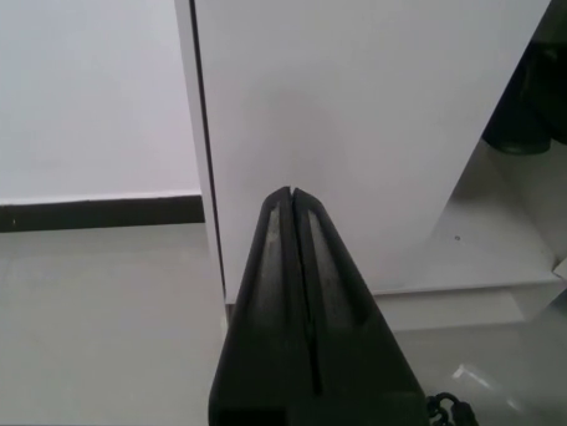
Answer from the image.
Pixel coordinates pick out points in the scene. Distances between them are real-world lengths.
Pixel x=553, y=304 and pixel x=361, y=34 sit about 601 millimeters from each other.
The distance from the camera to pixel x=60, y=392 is 497 millimeters.
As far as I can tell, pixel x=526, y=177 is 581 millimeters from the camera.
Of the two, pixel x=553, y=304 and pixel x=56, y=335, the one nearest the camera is pixel x=56, y=335.
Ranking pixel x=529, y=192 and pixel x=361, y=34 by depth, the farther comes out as pixel x=529, y=192.
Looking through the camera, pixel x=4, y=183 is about 568 millimeters away.
